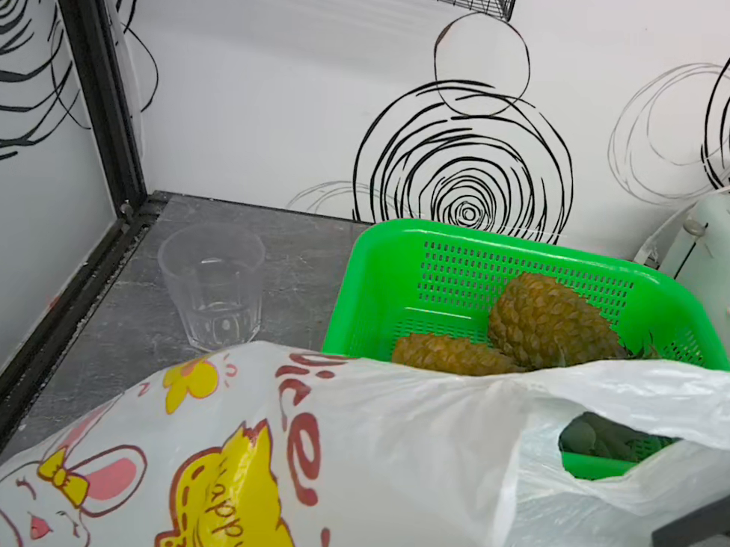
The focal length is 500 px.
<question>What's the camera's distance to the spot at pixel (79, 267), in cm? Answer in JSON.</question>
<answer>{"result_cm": 65.3}</answer>
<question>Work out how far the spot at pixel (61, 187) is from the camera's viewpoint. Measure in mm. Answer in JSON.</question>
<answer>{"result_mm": 617}</answer>
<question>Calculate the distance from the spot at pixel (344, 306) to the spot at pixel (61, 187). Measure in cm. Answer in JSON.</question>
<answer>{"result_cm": 35.9}</answer>
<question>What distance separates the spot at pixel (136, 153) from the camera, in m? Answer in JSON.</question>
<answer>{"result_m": 0.704}</answer>
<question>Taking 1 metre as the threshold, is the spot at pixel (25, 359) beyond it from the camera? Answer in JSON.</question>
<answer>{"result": false}</answer>
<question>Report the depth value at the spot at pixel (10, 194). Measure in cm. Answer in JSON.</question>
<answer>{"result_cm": 54.5}</answer>
